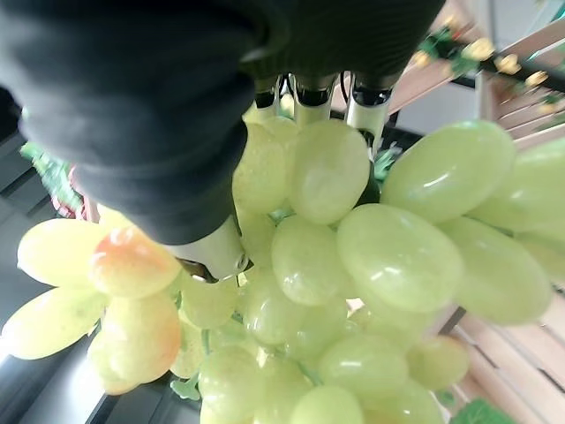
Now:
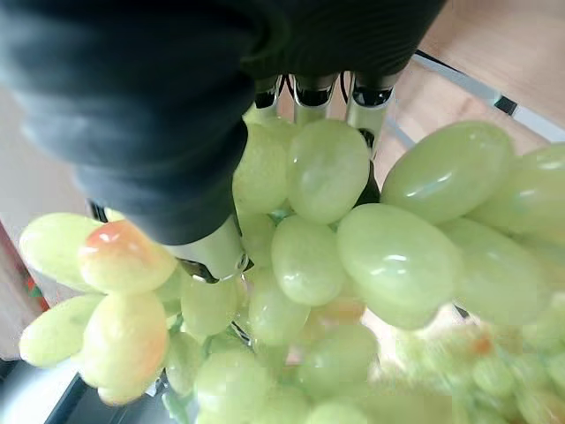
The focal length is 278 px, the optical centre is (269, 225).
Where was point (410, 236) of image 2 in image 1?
moved
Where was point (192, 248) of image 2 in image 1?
on the gripper
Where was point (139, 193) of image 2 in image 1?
on the gripper
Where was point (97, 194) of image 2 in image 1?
on the gripper
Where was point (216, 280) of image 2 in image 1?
on the gripper
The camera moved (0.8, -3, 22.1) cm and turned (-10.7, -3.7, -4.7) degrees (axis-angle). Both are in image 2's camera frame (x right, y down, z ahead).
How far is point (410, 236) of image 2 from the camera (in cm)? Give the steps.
Match in image 1: it moved, so can't triangulate
Depth by eye ≈ 7.5 cm
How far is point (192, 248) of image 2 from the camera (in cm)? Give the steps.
Match in image 1: it moves with the camera, so can't triangulate
Depth by eye ≈ 7.5 cm
